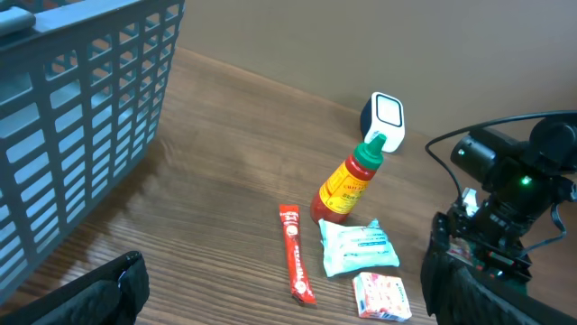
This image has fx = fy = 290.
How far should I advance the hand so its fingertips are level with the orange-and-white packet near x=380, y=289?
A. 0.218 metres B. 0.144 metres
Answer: A
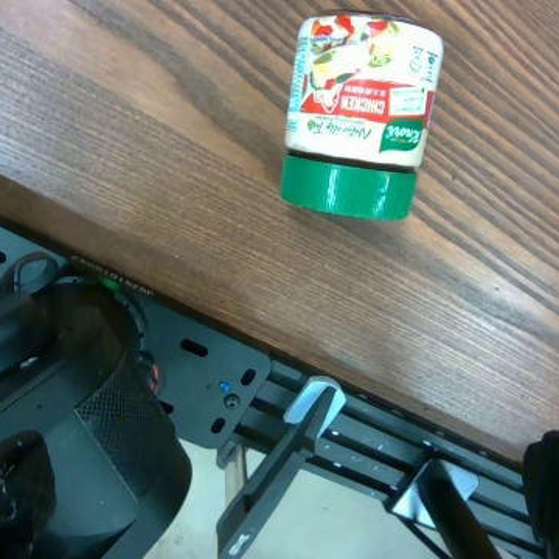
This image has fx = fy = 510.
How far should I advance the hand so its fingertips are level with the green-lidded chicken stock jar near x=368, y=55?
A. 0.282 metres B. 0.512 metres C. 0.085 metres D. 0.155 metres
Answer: D
